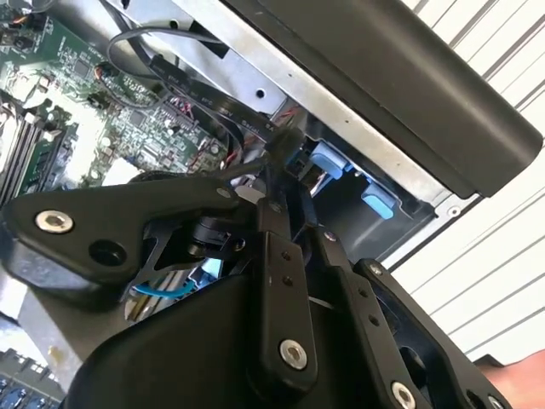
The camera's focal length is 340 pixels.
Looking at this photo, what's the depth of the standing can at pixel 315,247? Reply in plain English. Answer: I can't tell, because I don't see any standing can.
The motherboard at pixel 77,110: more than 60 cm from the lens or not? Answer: no
